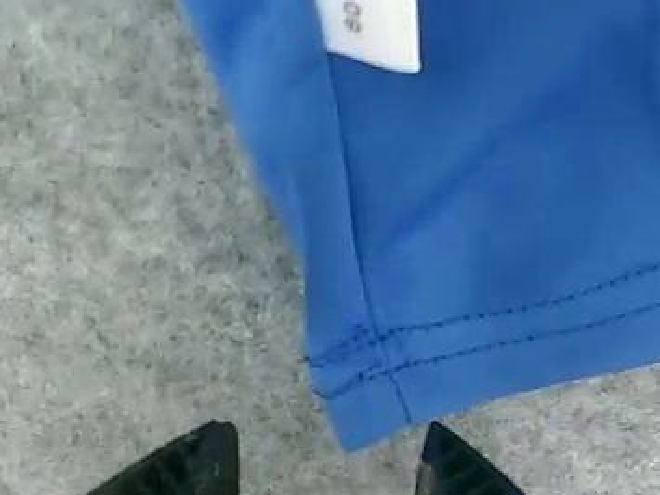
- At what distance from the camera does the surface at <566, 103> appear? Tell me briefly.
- The depth of the surface at <566, 103> is 0.131 metres.
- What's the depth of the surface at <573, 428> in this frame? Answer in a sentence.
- Seen from the camera, the surface at <573, 428> lies at a depth of 0.185 metres.
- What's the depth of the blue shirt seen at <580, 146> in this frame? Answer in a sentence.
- Seen from the camera, the blue shirt seen at <580, 146> lies at a depth of 0.134 metres.
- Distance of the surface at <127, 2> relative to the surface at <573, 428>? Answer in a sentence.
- distance from the surface at <573, 428> to the surface at <127, 2> is roughly 0.126 metres
